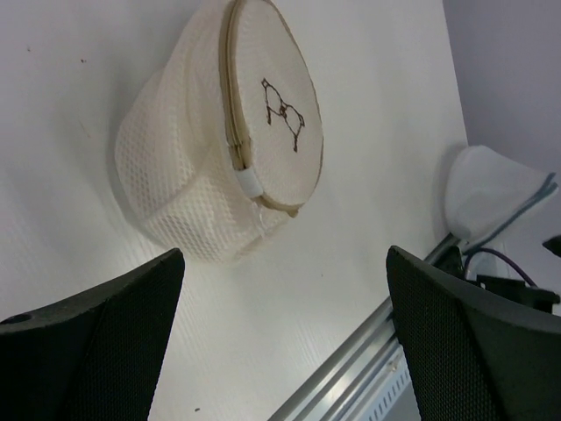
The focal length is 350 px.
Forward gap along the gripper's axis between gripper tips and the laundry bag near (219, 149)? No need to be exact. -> Around 0.09 meters.
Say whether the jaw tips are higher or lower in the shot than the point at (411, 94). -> Lower.
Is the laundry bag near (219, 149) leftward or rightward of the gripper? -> Left.
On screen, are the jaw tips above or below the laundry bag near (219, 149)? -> Below.
